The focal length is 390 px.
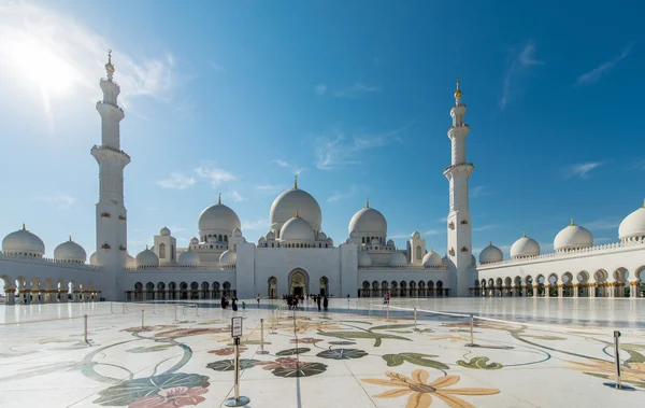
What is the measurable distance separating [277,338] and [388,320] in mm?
4741

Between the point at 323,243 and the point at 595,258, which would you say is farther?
the point at 323,243

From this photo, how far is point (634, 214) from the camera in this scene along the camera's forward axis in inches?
1159

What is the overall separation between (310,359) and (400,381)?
181 cm

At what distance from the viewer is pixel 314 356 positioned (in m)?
6.08

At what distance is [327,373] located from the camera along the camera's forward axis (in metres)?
5.01

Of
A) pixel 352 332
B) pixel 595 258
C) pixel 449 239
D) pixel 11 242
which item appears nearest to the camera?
pixel 352 332

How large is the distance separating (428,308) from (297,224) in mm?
26528

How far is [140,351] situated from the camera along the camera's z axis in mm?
6691

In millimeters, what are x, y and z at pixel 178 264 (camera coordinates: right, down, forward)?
(-16228, 6807, 43750)

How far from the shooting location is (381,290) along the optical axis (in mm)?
43750

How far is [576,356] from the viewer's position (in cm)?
572

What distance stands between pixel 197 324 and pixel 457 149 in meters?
37.3

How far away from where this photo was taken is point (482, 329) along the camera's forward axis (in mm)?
8969

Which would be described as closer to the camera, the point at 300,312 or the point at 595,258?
the point at 300,312

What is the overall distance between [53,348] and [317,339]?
497 cm

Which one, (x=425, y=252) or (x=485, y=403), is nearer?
(x=485, y=403)

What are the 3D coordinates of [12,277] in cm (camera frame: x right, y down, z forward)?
(-2283, 538, 2848)

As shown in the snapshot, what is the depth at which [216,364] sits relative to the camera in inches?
220

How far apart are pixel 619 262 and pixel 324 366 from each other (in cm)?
2896

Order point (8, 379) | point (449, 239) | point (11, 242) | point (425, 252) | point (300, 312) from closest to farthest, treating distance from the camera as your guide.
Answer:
1. point (8, 379)
2. point (300, 312)
3. point (11, 242)
4. point (449, 239)
5. point (425, 252)

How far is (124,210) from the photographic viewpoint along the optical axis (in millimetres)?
39531

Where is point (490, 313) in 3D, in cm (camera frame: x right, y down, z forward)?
(618, 403, 1422)
